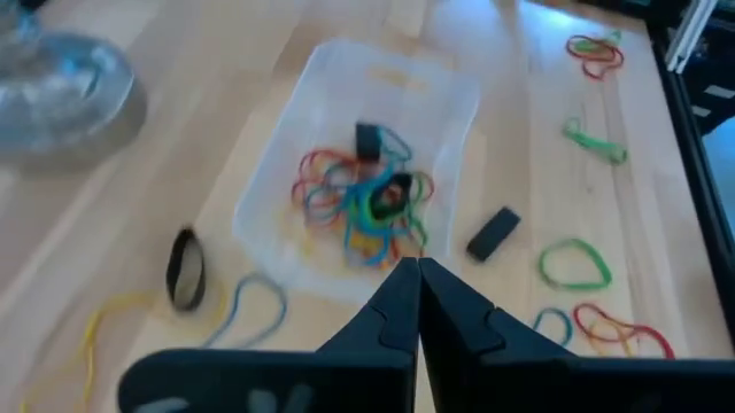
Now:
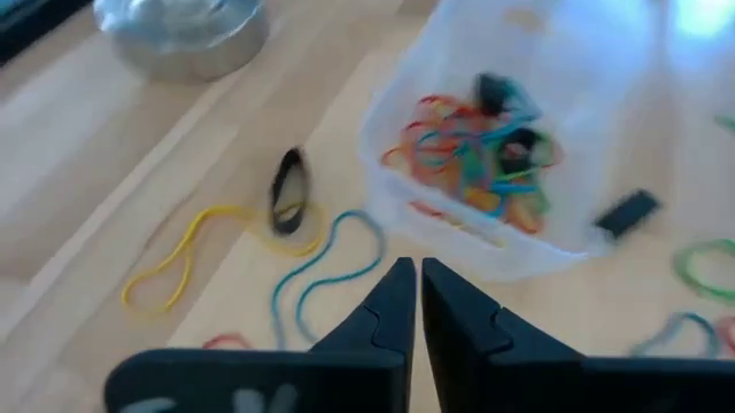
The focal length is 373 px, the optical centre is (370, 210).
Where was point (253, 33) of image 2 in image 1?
[131, 114]
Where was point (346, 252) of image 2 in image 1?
[250, 318]
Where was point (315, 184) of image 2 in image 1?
[212, 256]
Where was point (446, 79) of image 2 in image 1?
[327, 131]
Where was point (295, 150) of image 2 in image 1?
[189, 229]
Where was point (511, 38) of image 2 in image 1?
[383, 82]
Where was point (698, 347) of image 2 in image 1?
[559, 334]
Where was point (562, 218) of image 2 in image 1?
[441, 245]
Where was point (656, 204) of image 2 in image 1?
[518, 217]
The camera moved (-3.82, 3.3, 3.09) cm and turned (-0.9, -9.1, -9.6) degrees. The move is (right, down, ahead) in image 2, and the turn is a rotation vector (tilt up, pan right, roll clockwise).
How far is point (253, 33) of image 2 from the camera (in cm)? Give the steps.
Match in image 1: (131, 114)
Lens distortion: small
Without the rotation = (131, 114) rotated by (0.9, 9.1, 9.6) degrees = (224, 85)
Disparity in y = 85 - 33 = 52 px
Pixels from centre = 85 - 210 = -125 px
Depth = (focal length * move down - pixels from centre * move ahead) / disparity = (373 * 3.3 - (-125) * 3.09) / 52 = (1230.9 - (-386.25)) / 52 = 1617.15 / 52 = 31.1 cm
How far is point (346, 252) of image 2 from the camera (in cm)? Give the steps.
Match in image 1: (250, 318)
Lens distortion: small
Without the rotation = (250, 318) rotated by (0.9, 9.1, 9.6) degrees = (298, 292)
Disparity in x = 298 - 346 = -48 px
Pixels from centre = 298 - 370 = -72 px
Depth = (focal length * move right - pixels from centre * move ahead) / disparity = (373 * (-3.82) - (-72) * 3.09) / (-48) = (-1424.86 - (-222.48)) / (-48) = -1202.38 / (-48) = 25.0 cm
